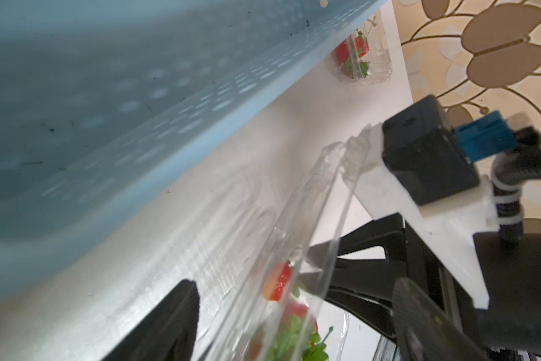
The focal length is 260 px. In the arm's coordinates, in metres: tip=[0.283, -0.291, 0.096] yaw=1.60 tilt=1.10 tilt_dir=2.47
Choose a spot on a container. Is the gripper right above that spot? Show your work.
Container: pixel (120, 35)
Where the gripper would land: (185, 270)
Offset right in the image ≈ -0.052 m
Offset up in the image ≈ 0.110 m
Image right, in the arm's axes = (cos(yaw), sin(yaw)) = (cos(1.60), sin(1.60)) = (-0.029, 1.000)
Image up, in the arm's axes = (-sin(yaw), cos(yaw)) = (-1.000, -0.029)
Move = offset right × image right + offset up × image up = -0.052 × (-0.029, 1.000) + 0.110 × (-1.000, -0.029) = (-0.108, -0.055) m
Goal = tip + move = (0.283, -0.291) + (-0.108, -0.055) = (0.175, -0.346) m
Length of the move = √((-0.108)² + (-0.055)²) = 0.121 m
Lined up (within 0.02 m)? 0.121 ≥ 0.02, so no
